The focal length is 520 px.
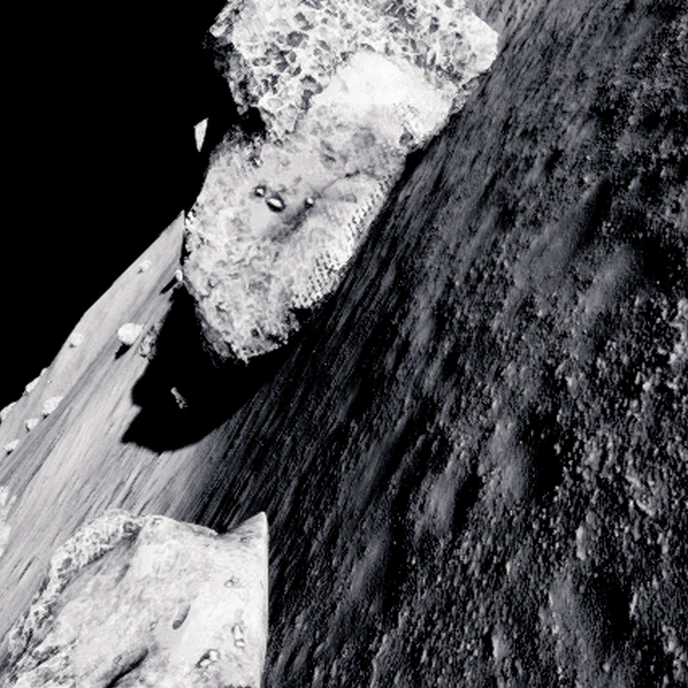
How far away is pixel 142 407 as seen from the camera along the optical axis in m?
38.2

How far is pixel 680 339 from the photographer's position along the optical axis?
399 centimetres

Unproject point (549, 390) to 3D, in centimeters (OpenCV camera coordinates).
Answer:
(207, 43, 507)

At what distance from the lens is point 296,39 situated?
13.4m

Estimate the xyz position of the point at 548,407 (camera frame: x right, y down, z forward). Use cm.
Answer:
(200, 59, 495)

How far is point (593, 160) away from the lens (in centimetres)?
695

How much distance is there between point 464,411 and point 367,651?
266 centimetres

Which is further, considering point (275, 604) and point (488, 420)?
point (275, 604)

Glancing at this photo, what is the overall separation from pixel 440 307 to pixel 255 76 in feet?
30.6

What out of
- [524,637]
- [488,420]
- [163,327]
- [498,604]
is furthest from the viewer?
[163,327]

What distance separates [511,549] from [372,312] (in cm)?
832

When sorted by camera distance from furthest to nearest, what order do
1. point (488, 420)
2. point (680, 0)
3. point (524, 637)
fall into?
1. point (680, 0)
2. point (488, 420)
3. point (524, 637)

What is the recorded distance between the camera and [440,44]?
14.4m

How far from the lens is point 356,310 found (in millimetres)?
13826

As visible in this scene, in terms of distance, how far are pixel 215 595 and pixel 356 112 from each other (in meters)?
11.6

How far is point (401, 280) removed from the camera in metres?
11.7

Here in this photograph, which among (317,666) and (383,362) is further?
(383,362)

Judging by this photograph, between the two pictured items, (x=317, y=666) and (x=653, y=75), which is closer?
(x=317, y=666)

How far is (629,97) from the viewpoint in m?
7.09

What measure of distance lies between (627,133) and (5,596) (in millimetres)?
42149

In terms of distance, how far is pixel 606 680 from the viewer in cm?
314

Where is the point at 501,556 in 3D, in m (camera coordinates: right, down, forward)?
(1.35, 1.76, 4.46)

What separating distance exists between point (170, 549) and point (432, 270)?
653 centimetres
